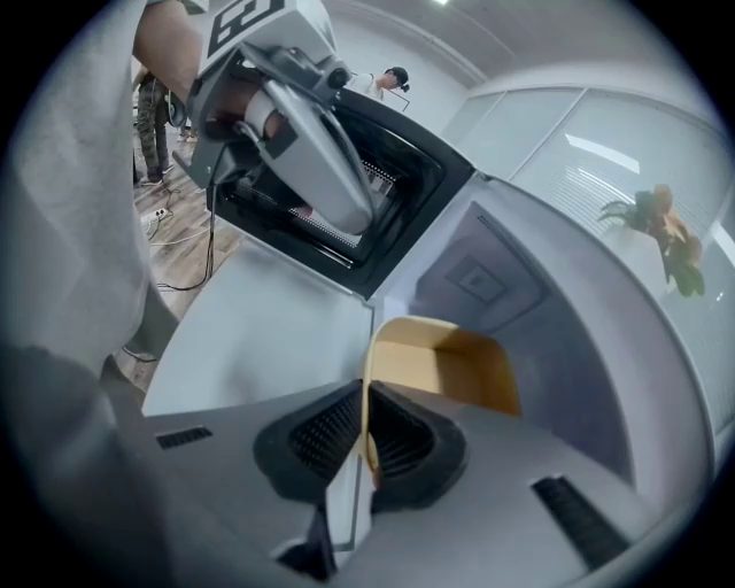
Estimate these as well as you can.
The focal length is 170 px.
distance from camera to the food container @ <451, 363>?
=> roughly 6 in
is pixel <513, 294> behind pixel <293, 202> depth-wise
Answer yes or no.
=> yes
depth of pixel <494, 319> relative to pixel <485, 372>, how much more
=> roughly 6 in
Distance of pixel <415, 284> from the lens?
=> roughly 10 in
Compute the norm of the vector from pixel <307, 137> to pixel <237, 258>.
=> roughly 10 in
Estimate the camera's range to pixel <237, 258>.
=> roughly 9 in
